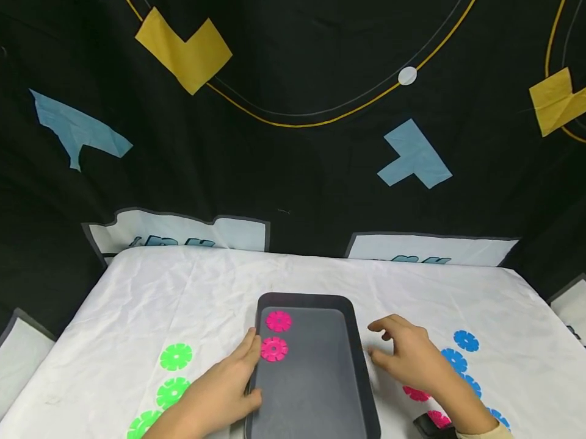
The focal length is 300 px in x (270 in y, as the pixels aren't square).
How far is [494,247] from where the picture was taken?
0.73 meters

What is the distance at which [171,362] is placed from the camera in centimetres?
48.7

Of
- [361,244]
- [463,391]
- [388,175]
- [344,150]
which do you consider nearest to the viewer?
[463,391]

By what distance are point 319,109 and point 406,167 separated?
0.708 ft

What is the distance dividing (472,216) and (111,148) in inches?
28.26

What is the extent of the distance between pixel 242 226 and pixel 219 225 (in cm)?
5.0

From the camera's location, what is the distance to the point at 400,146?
0.52 meters

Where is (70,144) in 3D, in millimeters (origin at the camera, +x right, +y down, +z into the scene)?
(-329, -124, 452)

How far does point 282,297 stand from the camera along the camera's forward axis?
2.016 feet

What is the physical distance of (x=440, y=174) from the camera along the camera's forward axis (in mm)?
555

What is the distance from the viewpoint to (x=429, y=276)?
72.4cm

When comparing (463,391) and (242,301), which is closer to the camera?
(463,391)

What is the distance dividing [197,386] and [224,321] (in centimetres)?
18.2

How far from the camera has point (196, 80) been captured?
0.46m

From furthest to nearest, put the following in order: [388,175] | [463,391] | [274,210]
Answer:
1. [274,210]
2. [388,175]
3. [463,391]

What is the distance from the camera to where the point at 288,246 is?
70.4 centimetres

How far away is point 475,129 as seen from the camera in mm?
503

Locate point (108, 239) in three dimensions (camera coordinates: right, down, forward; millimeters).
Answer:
(-388, 48, 640)

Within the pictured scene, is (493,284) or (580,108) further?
(493,284)

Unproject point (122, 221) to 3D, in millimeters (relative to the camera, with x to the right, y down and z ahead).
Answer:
(-366, 5, 654)

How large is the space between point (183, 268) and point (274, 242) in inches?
8.21

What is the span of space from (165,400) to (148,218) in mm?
394
